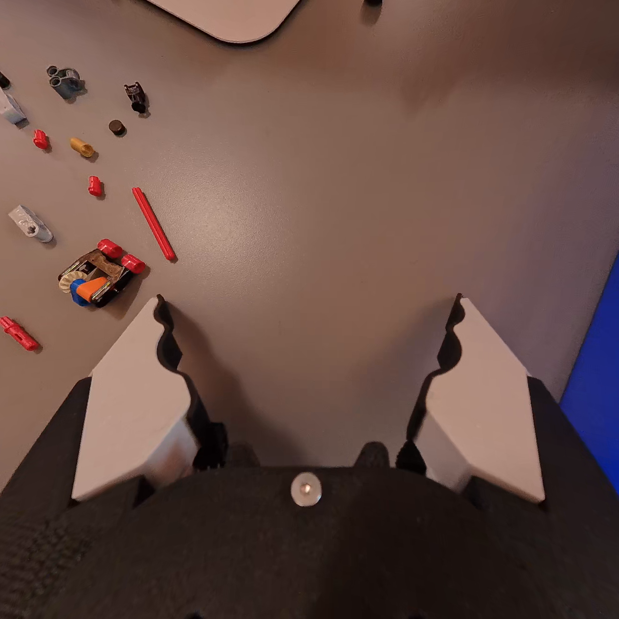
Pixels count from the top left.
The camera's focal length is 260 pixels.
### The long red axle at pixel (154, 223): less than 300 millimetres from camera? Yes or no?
yes

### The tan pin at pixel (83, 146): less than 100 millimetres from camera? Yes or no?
no

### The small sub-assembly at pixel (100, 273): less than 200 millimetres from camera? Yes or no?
yes

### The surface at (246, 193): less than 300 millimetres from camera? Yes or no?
yes

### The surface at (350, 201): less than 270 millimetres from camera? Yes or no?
yes

